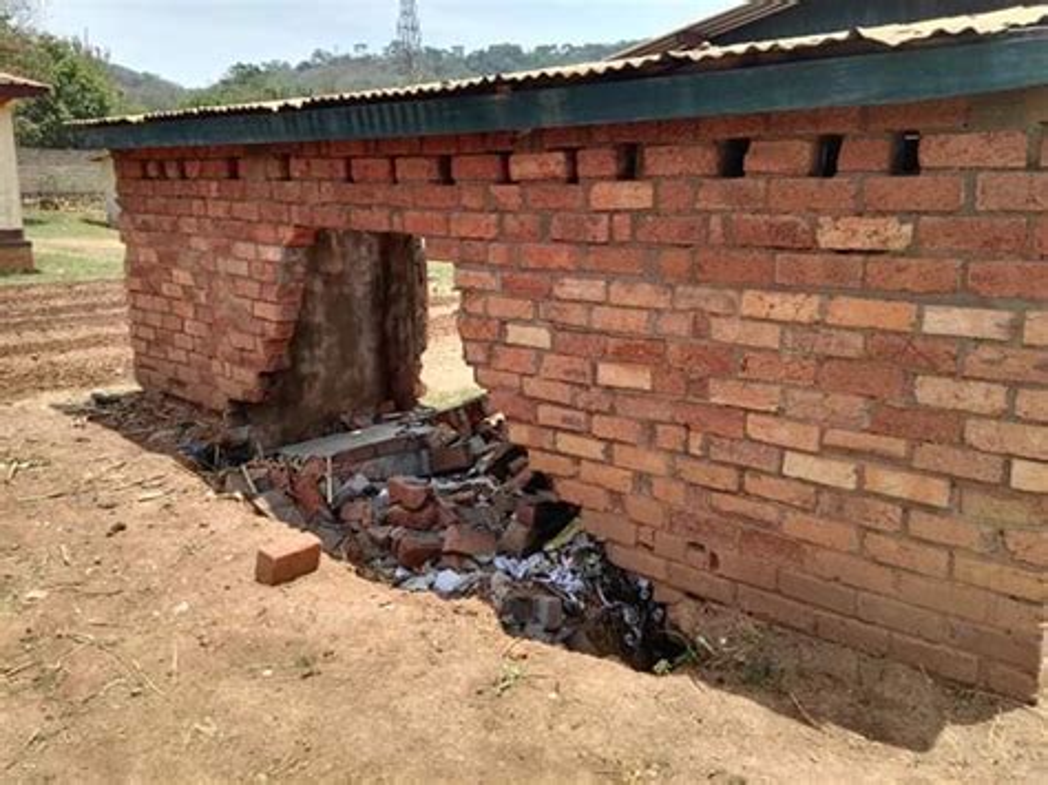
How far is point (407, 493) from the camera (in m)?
4.578
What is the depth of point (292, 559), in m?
3.639
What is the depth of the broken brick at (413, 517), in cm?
452.3
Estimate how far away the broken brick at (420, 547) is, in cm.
425.0
